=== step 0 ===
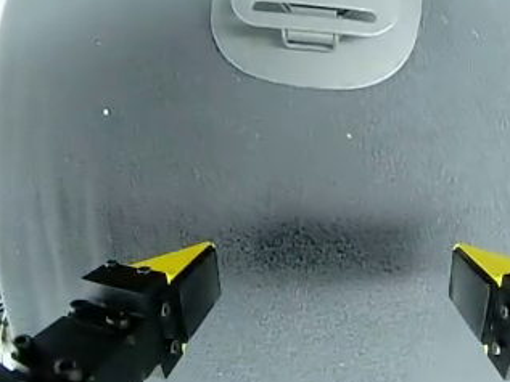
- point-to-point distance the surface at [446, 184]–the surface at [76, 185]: 6.2 inches
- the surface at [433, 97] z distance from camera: 4.4 inches
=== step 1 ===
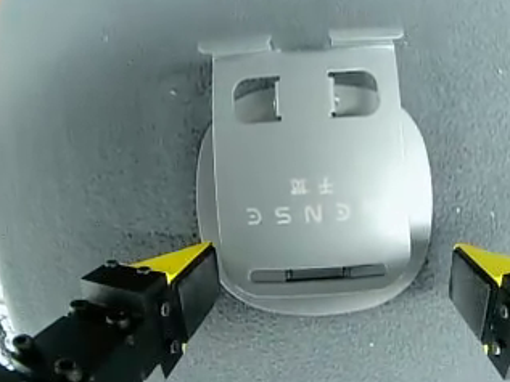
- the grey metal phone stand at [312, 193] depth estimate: 3.9 inches
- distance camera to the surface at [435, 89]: 4.1 inches
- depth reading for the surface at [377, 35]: 3.1 inches
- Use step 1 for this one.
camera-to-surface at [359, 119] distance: 3.7 inches
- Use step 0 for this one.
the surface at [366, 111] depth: 4.6 inches
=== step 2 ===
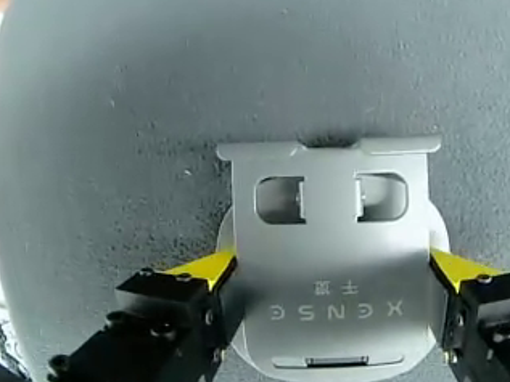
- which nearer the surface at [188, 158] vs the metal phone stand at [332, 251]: the metal phone stand at [332, 251]
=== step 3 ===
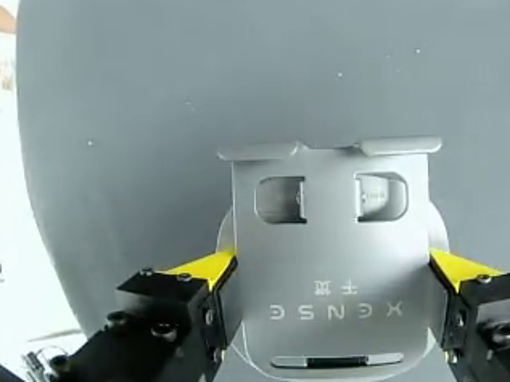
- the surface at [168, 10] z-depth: 9.9 inches
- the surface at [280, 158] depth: 4.0 inches
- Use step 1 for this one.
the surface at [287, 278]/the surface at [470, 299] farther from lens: the surface at [287, 278]
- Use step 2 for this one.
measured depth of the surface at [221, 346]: 3.9 inches
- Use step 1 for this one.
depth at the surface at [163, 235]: 5.2 inches
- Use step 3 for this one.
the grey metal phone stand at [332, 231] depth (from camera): 3.9 inches
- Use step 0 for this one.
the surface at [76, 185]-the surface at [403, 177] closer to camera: the surface at [403, 177]
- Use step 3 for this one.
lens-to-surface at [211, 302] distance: 3.6 inches
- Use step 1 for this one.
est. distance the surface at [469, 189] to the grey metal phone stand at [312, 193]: 2.4 inches
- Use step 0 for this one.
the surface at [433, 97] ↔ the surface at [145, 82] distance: 4.5 inches
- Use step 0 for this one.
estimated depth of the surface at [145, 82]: 5.1 inches
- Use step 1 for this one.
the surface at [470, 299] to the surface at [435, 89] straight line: 2.9 inches
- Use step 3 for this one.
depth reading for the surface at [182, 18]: 9.8 inches
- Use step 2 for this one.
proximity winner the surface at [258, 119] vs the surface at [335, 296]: the surface at [335, 296]
